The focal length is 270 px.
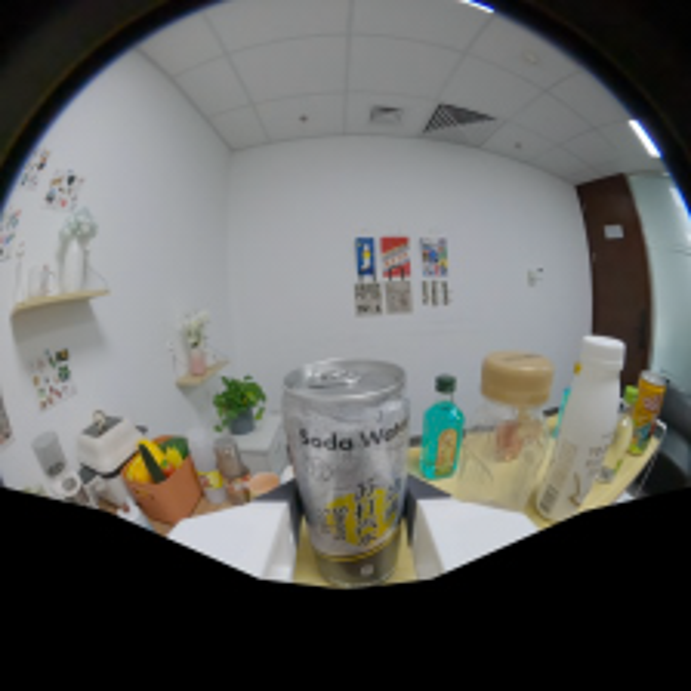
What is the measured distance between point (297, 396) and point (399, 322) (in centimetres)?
189.4

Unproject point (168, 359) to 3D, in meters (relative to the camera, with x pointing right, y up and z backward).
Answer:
(-0.822, -0.055, -1.053)

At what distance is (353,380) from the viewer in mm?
97

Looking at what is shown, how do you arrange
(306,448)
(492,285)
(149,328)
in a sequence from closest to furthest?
(306,448), (149,328), (492,285)

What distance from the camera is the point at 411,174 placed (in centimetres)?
170.8

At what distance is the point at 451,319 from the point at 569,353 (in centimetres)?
150.4

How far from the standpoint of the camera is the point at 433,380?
203.2 cm

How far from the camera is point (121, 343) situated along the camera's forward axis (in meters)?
0.731

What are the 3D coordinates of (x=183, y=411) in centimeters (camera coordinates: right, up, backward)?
(-80.5, -32.0, -114.0)

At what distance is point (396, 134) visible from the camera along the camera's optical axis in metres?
1.615

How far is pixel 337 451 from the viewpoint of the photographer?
8.7cm

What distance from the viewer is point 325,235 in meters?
1.792

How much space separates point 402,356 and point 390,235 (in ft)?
2.924

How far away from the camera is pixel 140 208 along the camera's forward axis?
29.58 inches

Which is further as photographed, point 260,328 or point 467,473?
point 260,328

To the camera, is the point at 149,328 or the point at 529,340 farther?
the point at 529,340

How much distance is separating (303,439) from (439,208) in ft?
6.988

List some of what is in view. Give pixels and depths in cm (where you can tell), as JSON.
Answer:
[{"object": "white plastic bottle", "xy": [587, 421]}, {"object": "small green potted plant", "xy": [239, 405], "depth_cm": 123.8}, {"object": "cork-lidded jar", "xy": [516, 405], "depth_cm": 10.3}, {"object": "teal glass bottle", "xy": [442, 430]}, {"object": "table", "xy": [455, 488]}]
